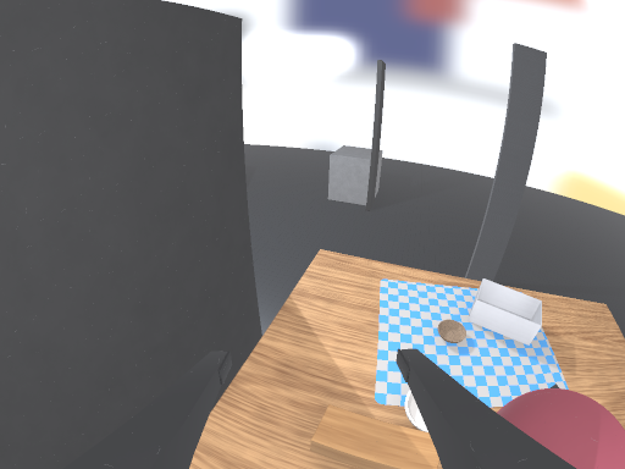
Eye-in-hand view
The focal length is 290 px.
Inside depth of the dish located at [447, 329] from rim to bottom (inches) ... 0.4 inches
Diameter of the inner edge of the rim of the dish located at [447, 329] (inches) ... 2.1 inches
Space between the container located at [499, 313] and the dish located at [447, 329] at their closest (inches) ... 1.3 inches
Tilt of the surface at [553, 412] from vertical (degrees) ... 25 deg
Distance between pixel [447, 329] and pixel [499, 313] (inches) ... 4.0 inches
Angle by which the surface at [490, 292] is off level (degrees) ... 90 deg
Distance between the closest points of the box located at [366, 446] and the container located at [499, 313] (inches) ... 10.5 inches
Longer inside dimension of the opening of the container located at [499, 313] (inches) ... 5.3 inches
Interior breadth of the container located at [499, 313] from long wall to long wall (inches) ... 3.0 inches
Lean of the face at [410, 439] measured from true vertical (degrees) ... 90 deg
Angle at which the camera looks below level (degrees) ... 29 deg
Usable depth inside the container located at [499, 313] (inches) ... 2.0 inches
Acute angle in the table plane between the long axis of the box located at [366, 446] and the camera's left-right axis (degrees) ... 24 deg
